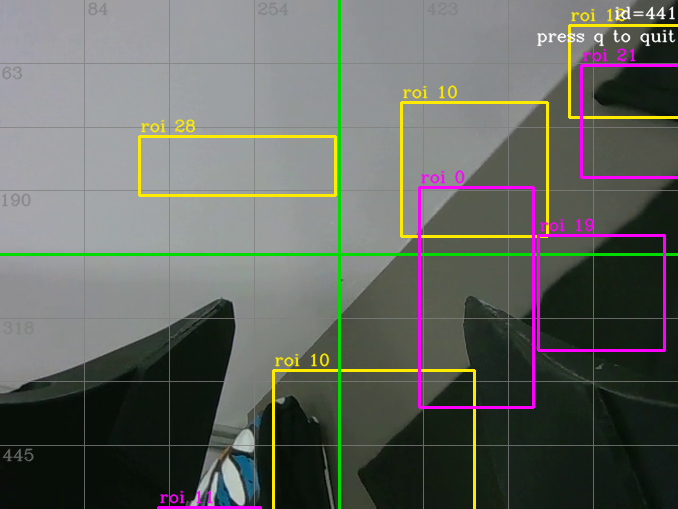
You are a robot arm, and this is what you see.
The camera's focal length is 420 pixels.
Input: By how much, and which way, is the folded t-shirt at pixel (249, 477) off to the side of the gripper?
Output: left by 10.1 cm
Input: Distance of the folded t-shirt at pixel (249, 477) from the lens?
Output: 43.2 cm
